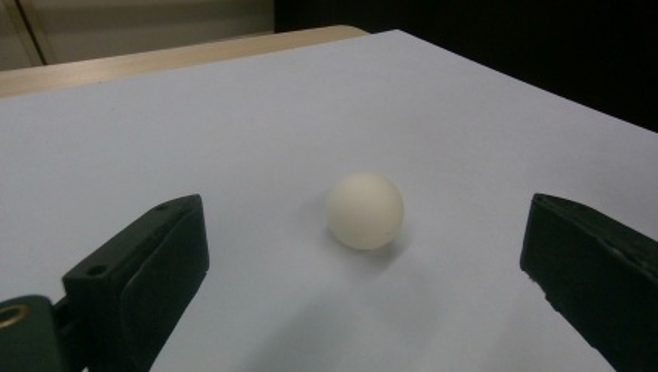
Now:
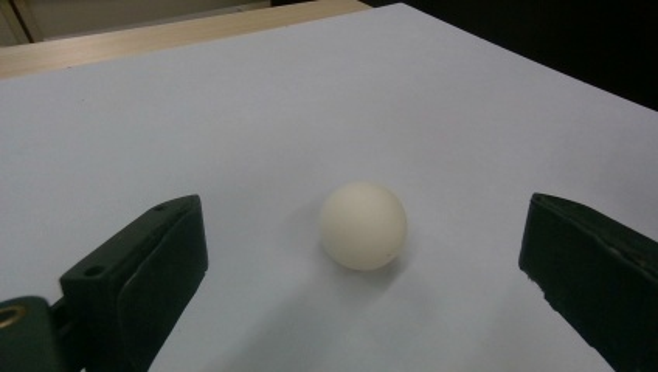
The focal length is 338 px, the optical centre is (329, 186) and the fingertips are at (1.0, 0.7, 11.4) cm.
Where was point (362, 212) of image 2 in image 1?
[364, 195]
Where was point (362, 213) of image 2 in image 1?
[364, 196]
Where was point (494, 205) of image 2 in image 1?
[487, 202]
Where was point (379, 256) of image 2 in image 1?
[380, 236]
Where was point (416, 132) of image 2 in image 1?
[413, 139]
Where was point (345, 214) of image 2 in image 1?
[349, 198]
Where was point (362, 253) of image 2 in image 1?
[365, 231]
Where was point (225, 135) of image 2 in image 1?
[233, 140]
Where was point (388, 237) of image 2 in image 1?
[388, 219]
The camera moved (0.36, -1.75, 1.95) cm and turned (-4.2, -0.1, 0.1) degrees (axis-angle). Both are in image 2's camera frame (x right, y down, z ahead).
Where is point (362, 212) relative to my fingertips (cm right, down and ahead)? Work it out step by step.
Same point in image 1: (364, 195)
Lens distortion: small
Without the rotation = (364, 195) rotated by (4.2, 0.1, -0.1) degrees = (365, 170)
Parallax in y = 170 - 212 = -42 px
Pixels from centre = 170 - 186 = -16 px
Depth = (focal length × move down - pixels from centre × move ahead) / parallax = (338 × (-1.75) - (-16) × 1.95) / (-42) = (-591.5 - (-31.2)) / (-42) = -560.3 / (-42) = 13.3 cm
Right of the camera = (x - centre x) × depth / focal length = (362 - 329) × 13.3 / 338 = 1.3 cm
Down from the camera = (y - centre y) × depth / focal length = (212 - 186) × 13.3 / 338 = 1.0 cm
From the fingertips = (right, down, depth) - fingertips = (1.3, 1.0, 13.3) - (1.0, 0.7, 11.4) = (0.3, 0.3, 1.9) cm
If I closed now, would that point be between the fingertips? no
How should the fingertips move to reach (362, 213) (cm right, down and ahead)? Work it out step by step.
Same point in image 1: (364, 196)
Lens distortion: small
Without the rotation = (364, 196) rotated by (4.2, 0.1, -0.1) degrees = (365, 171)
Parallax in y = 171 - 213 = -42 px
Pixels from centre = 171 - 186 = -15 px
Depth = (focal length × move down - pixels from centre × move ahead) / parallax = (338 × (-1.75) - (-15) × 1.95) / (-42) = (-591.5 - (-29.25)) / (-42) = -562.25 / (-42) = 13.4 cm
Right of the camera = (x - centre x) × depth / focal length = (362 - 329) × 13.4 / 338 = 1.3 cm
Down from the camera = (y - centre y) × depth / focal length = (213 - 186) × 13.4 / 338 = 1.1 cm
From the fingertips = (right, down, depth) - fingertips = (1.3, 1.1, 13.4) - (1.0, 0.7, 11.4) = (0.3, 0.4, 2.0) cm
If I closed now, would that point be between the fingertips? no
